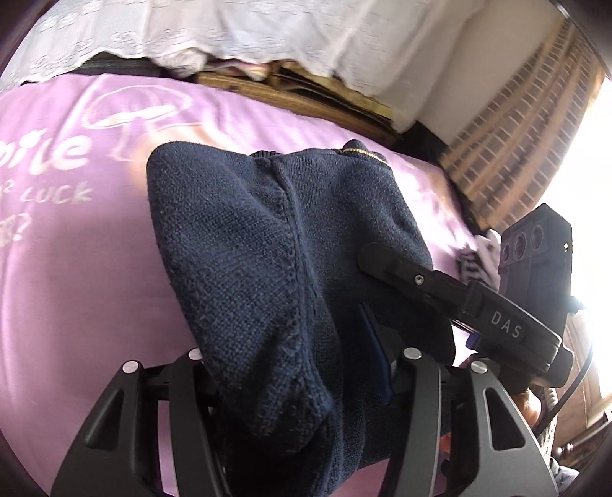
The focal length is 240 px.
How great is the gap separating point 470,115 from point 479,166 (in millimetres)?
233

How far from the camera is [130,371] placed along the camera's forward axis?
0.200 ft

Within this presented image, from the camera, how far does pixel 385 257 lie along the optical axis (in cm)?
12.9

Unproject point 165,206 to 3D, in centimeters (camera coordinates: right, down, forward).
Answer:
(-5.3, -1.7, 7.8)

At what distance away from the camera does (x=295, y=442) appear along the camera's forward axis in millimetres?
61

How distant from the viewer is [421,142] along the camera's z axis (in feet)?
2.519

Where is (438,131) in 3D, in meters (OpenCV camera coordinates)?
(0.506, -0.449, 0.695)

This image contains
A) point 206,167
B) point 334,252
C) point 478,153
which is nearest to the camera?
point 206,167

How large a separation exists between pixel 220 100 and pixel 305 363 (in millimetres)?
372

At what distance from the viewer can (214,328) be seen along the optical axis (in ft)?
0.222

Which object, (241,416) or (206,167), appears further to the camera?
(206,167)

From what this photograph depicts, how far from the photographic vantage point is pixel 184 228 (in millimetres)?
78

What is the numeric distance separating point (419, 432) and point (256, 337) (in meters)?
0.058

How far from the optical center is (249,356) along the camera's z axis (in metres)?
0.068

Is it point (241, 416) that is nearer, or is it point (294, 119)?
point (241, 416)

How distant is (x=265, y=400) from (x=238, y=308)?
0.032 metres

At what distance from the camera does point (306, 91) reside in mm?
517
